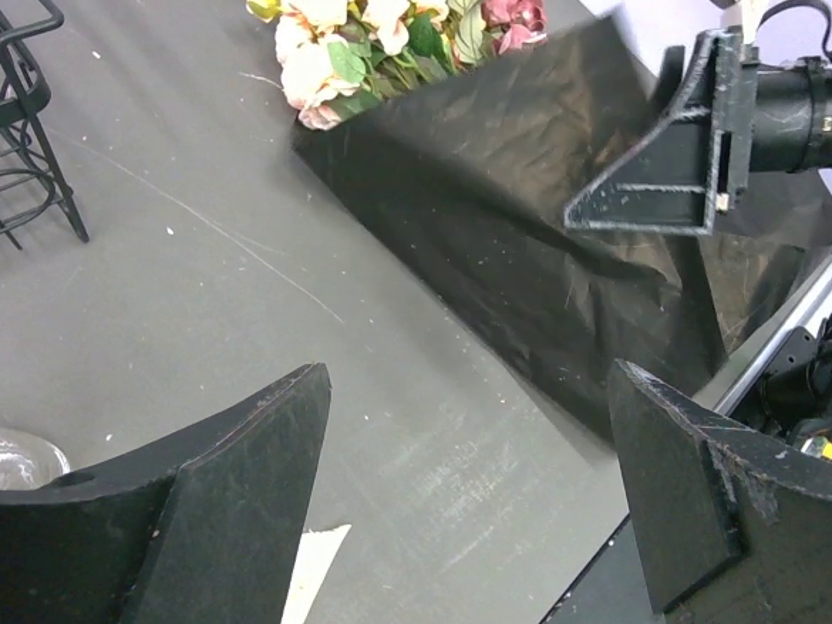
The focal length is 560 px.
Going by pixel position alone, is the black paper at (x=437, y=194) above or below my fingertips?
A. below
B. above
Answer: B
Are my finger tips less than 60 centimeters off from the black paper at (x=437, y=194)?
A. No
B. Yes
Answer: B
